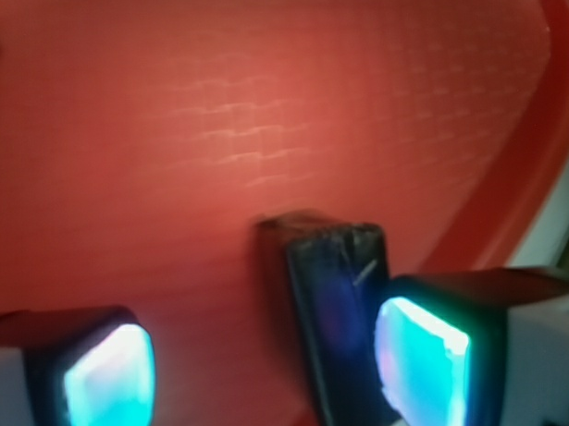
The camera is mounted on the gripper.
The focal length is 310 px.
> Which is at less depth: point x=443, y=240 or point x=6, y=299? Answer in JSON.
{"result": "point x=6, y=299"}
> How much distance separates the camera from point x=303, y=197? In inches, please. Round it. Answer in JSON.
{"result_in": 4}
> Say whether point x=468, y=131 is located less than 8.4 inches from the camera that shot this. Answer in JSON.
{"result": true}
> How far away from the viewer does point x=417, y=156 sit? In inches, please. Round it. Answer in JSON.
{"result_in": 5}
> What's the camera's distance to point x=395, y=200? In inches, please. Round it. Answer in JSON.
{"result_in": 5}
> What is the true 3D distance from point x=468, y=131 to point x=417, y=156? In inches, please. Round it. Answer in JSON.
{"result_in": 1}
